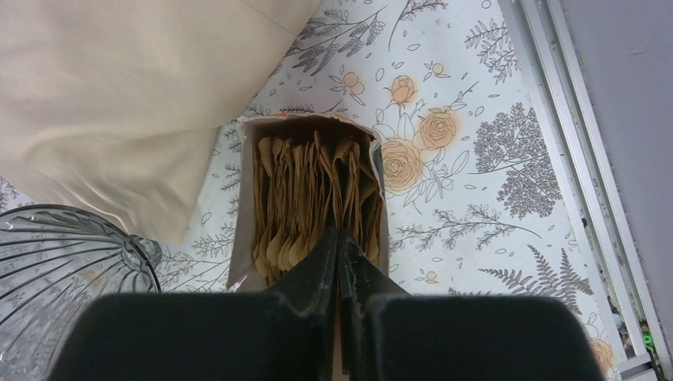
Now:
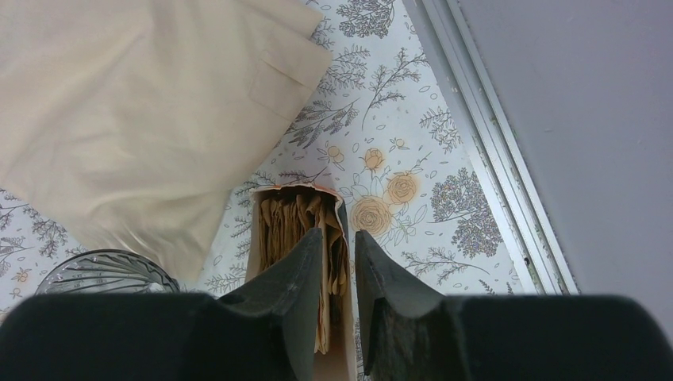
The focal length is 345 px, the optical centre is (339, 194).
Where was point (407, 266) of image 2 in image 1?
[440, 227]
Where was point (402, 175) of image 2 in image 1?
[439, 111]
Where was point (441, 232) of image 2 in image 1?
[485, 186]
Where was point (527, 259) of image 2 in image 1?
[585, 220]
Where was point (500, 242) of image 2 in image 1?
[558, 199]
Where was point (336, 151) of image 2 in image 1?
[354, 79]
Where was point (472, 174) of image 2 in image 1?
[530, 111]
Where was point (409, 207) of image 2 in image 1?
[446, 154]
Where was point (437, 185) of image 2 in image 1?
[484, 125]
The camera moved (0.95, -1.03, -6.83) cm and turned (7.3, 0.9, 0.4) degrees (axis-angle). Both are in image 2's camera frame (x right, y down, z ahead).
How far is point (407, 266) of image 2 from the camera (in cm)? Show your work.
Same point in image 1: (440, 227)
Lens distortion: small
With the camera's turn undone = (440, 227) rotated by (-7.3, -0.9, -0.4) degrees = (437, 271)
Shift in x = 437 - 407 = 30 px
Pixels from centre = 437 - 339 = 98 px
Depth = (focal length · move right - pixels from centre · move ahead) / shift = (345 · 0.95 - 98 · (-6.83)) / 30 = (327.75 - (-669.34)) / 30 = 997.09 / 30 = 33.2 cm
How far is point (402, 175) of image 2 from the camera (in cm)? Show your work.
Same point in image 1: (439, 111)
Lens distortion: small
With the camera's turn undone = (439, 111) rotated by (-7.3, -0.9, -0.4) degrees = (431, 156)
Shift in x = 431 - 402 = 29 px
Pixels from centre = 431 - 339 = 92 px
Depth = (focal length · move right - pixels from centre · move ahead) / shift = (345 · 0.95 - 92 · (-6.83)) / 29 = (327.75 - (-628.36)) / 29 = 956.11 / 29 = 33.0 cm
